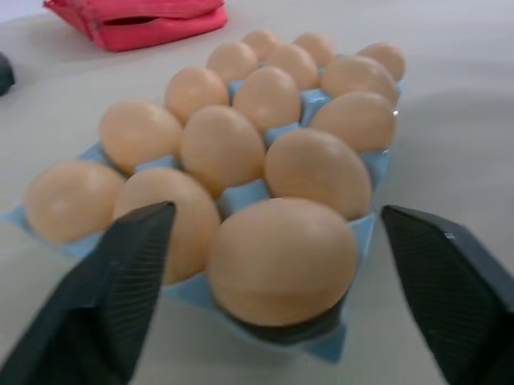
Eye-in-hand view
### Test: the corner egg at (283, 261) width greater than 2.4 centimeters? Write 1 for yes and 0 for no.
1

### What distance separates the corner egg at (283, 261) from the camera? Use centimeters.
8.3 centimeters, roughly.

